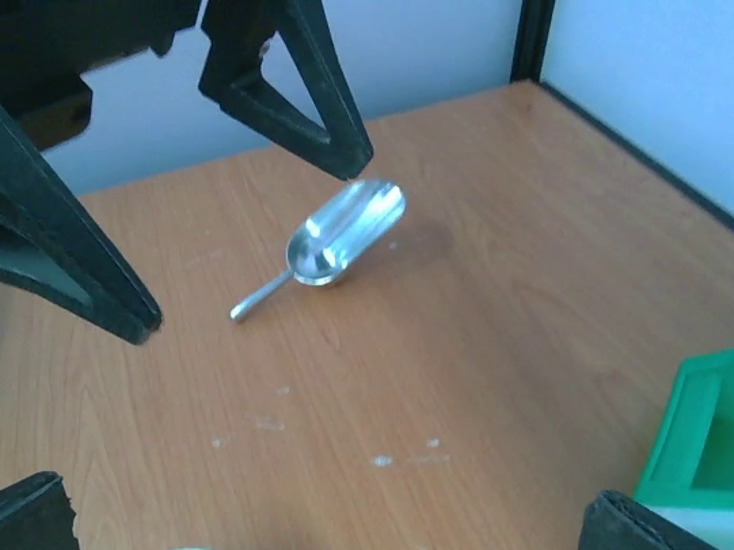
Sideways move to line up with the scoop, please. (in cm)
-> 0.4 cm to the right
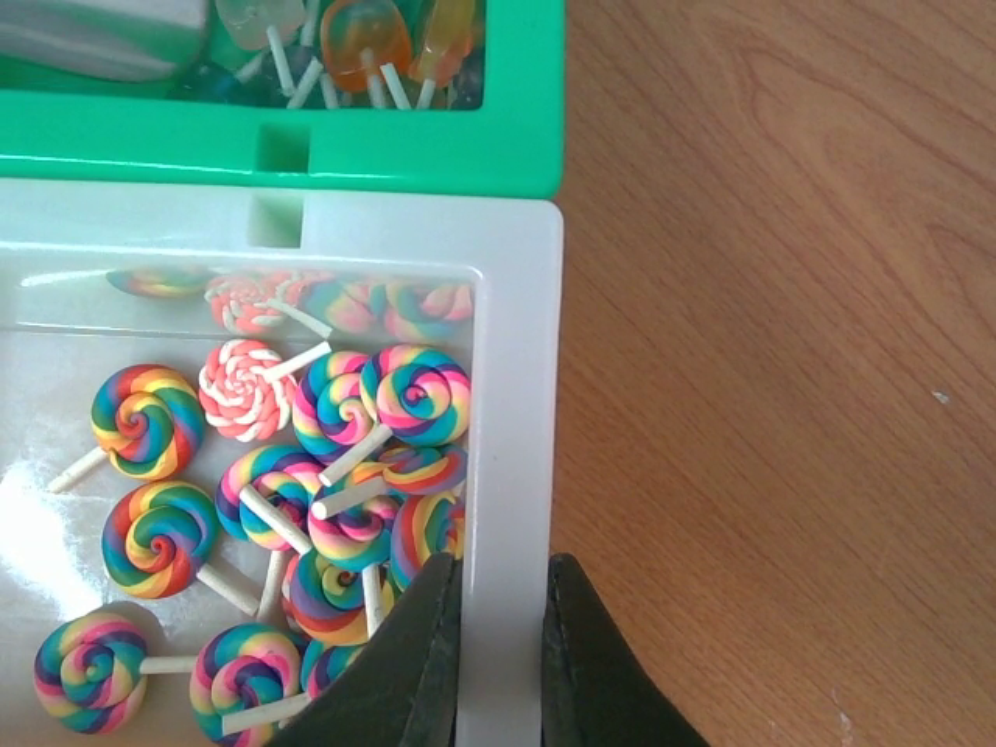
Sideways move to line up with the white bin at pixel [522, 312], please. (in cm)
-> 0.2 cm to the right
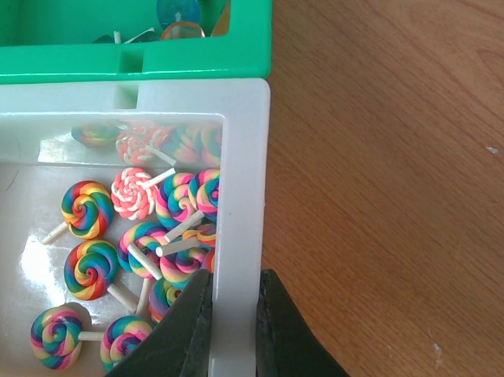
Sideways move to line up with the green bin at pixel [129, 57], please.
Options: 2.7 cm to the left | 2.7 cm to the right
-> 2.7 cm to the left
